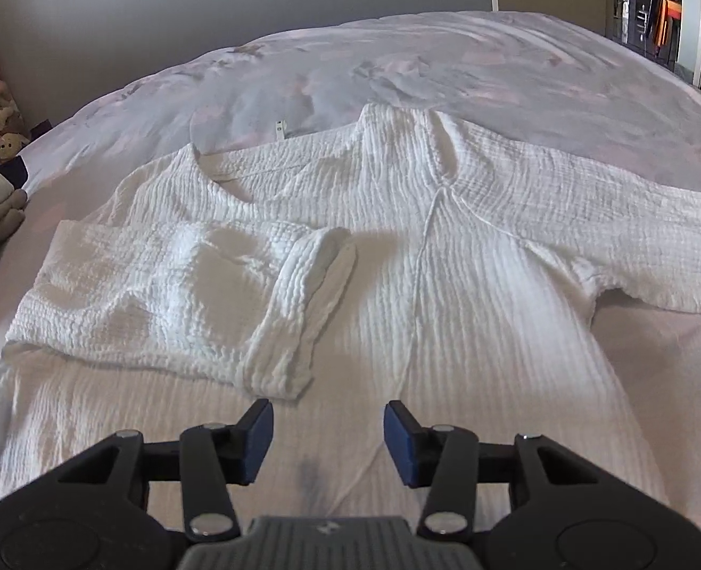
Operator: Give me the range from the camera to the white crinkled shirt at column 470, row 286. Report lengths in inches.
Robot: It's about 9.6 inches away.
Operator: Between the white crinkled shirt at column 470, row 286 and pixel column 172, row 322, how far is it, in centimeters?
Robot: The distance is about 19.9 centimeters.
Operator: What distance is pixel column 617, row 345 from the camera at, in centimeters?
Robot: It's 20.0 centimeters away.
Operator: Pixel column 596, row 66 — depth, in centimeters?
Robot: 51.7 centimeters or so.
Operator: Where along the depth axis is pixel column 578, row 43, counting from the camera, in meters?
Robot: Roughly 0.622 meters.
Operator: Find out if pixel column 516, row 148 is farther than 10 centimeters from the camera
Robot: yes
